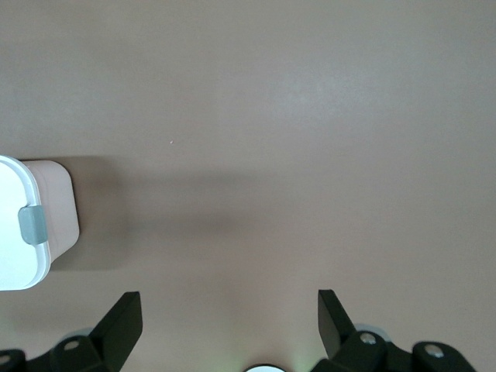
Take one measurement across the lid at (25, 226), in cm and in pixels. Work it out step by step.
True size: about 21.7 cm
Opposite edges: (25, 167), (25, 288)
Apparent size = 288 - 167 = 121 px
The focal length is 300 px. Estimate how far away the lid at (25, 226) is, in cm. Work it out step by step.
Depth = focal length * true size / apparent size = 300 * 21.7 / 121 = 53.8 cm
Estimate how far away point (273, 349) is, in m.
0.695
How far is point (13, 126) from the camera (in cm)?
62.8
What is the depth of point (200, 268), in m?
0.666
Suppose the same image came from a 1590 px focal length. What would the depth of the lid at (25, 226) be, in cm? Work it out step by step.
Depth = focal length * true size / apparent size = 1590 * 21.7 / 121 = 285.1 cm
